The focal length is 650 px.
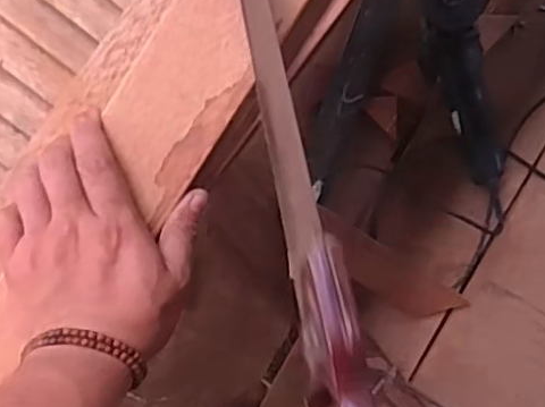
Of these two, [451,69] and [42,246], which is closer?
[42,246]

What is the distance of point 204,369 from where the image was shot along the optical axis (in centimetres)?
96.2

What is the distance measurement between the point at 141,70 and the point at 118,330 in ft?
0.503

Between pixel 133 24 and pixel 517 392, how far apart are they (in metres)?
0.815

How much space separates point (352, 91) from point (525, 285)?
0.390 meters

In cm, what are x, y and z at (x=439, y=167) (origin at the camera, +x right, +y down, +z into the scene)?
(23.6, -5.1, 90.3)

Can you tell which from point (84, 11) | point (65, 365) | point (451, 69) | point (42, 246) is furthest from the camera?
point (451, 69)

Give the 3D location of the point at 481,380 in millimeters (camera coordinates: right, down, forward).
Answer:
(328, 277, 974)

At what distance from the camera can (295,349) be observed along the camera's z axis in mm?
971

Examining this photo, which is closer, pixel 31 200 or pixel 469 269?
pixel 31 200

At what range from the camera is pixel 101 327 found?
0.381m

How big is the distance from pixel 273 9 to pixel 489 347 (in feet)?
2.422

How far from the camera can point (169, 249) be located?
1.350ft

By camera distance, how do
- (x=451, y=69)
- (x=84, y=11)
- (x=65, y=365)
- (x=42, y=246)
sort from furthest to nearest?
(x=451, y=69)
(x=84, y=11)
(x=42, y=246)
(x=65, y=365)

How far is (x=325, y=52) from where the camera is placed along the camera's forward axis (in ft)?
2.922

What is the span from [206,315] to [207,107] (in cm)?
59.4

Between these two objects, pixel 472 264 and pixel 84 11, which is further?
pixel 472 264

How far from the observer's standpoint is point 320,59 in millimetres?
892

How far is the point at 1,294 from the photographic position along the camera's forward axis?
422 millimetres

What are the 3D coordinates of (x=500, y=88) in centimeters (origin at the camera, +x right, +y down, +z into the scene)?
(32.8, -16.4, 92.5)

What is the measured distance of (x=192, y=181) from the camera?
1.378 feet

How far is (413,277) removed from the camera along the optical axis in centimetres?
94.0

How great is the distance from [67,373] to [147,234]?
0.310 feet
